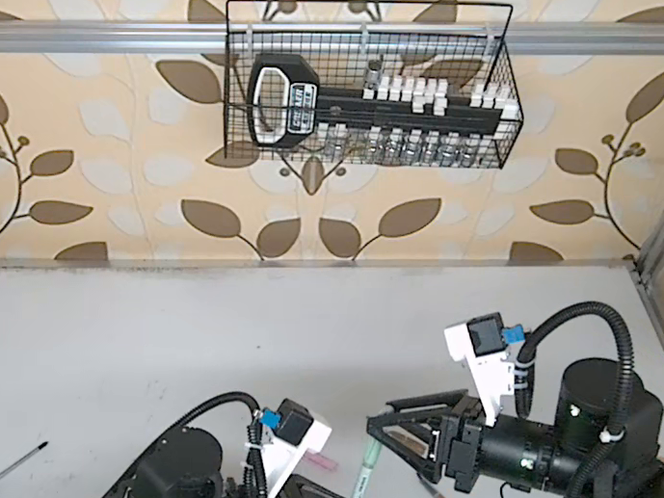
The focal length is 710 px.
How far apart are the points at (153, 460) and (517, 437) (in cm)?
30.3
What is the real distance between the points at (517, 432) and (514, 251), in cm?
71.9
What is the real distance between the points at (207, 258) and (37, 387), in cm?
37.1
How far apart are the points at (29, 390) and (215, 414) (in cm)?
47.7
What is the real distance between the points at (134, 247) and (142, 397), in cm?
30.8
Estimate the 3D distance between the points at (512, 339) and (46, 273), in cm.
86.1
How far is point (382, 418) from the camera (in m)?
0.637
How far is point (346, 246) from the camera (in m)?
1.237
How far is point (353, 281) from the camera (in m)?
1.224
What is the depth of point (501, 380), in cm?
60.3
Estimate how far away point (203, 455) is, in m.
0.585
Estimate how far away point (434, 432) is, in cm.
59.9
